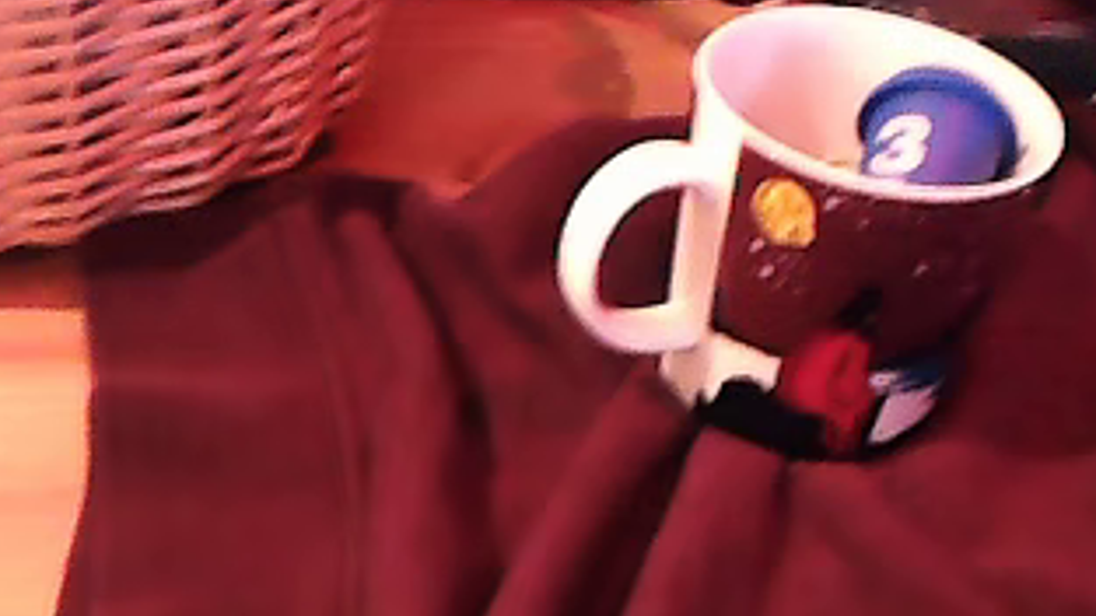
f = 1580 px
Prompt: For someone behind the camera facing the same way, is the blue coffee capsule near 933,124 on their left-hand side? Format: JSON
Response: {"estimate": "no"}

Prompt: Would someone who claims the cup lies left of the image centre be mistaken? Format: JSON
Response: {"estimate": "yes"}

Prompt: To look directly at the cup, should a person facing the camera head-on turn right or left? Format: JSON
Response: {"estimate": "left"}

